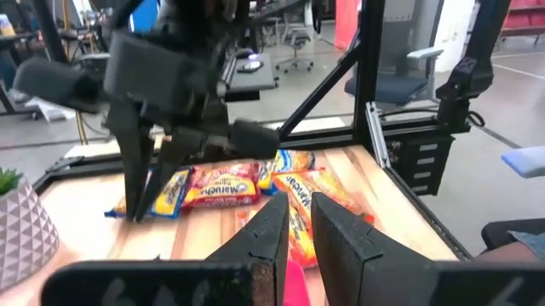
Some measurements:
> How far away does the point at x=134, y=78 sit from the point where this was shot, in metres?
0.156 metres from the camera.
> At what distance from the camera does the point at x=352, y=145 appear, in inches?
Somewhere near 26.4 inches.
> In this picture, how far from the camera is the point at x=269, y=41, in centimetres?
The point at x=269, y=41 sits about 524.3 centimetres away.
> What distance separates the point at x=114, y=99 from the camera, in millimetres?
Looks like 199 millimetres.
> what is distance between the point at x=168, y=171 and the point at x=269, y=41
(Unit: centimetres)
I'd say 548.8 centimetres.
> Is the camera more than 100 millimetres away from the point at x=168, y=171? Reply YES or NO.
YES
